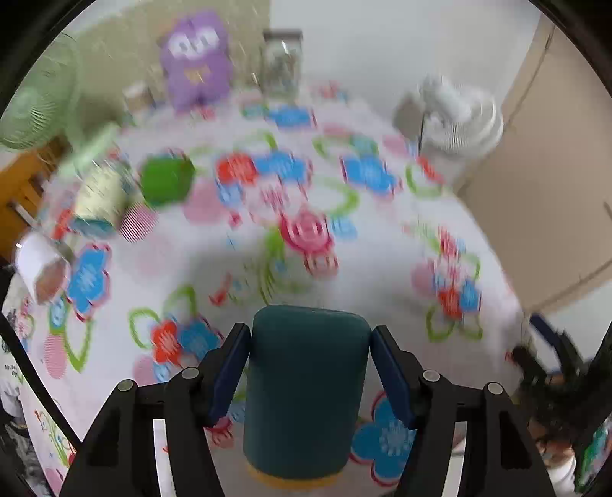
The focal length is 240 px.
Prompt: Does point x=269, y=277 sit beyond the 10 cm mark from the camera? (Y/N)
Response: Y

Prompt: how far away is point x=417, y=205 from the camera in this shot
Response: 25.9 cm

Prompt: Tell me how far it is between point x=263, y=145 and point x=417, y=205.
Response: 21.4 cm

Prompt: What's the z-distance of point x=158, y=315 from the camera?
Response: 17.4 cm

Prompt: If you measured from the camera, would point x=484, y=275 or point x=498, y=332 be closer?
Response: Point x=498, y=332

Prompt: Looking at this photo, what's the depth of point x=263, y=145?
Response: 28.2 cm

